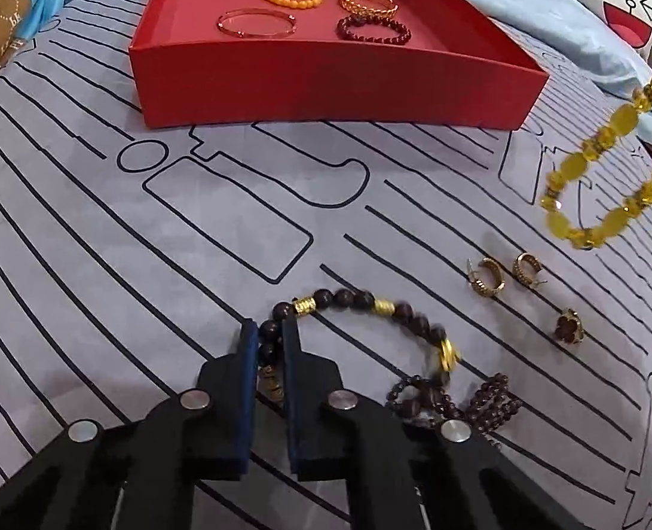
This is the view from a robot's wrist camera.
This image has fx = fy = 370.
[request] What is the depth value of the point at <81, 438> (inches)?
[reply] It's about 2.3 inches away.
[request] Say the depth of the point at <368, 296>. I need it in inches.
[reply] About 5.6 inches from the camera.
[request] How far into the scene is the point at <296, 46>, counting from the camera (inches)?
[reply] Its depth is about 5.5 inches.
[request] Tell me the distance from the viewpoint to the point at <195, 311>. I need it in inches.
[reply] The point at <195, 311> sits about 5.0 inches away.
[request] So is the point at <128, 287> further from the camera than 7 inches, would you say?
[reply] no
